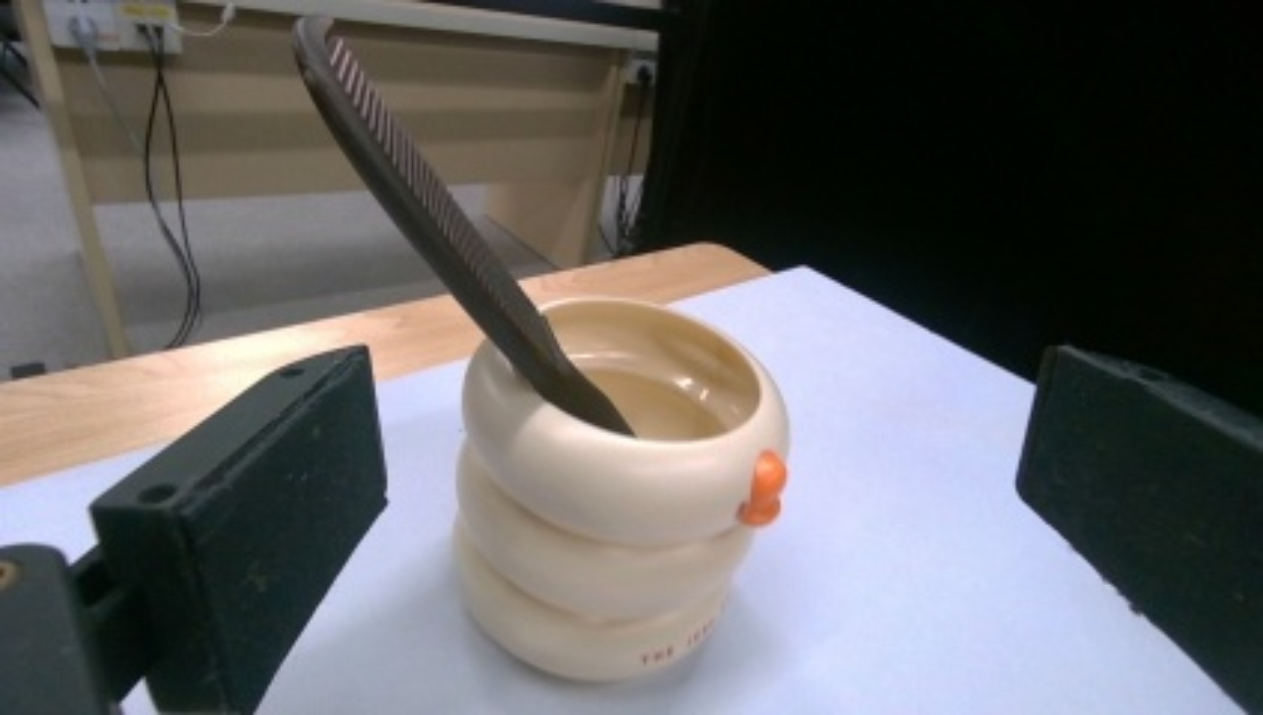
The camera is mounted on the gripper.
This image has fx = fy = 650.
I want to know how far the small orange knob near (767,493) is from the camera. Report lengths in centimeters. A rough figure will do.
The camera is 18 cm from the small orange knob near (767,493).
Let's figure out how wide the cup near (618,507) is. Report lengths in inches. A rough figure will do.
I'd put it at 4 in.
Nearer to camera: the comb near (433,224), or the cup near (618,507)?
The comb is in front.
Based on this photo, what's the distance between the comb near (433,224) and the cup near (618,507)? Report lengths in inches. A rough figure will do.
Roughly 3 in in a straight line.
